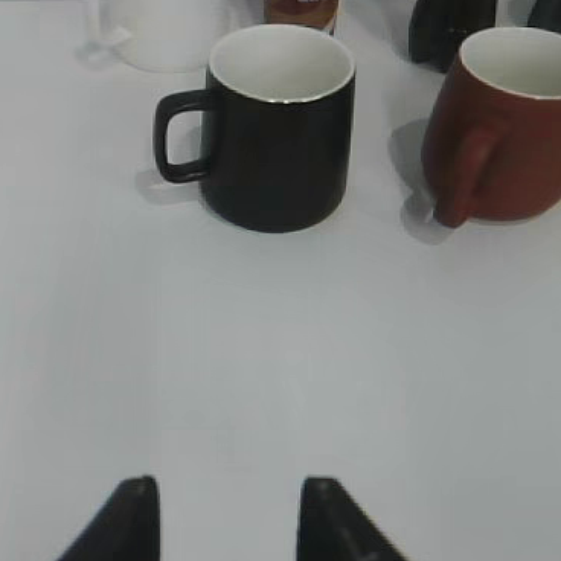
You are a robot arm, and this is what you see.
The distance from the camera to the black cup @ (275, 127) is 386 millimeters.
For the black cup @ (275, 127), the width is 108 millimeters.
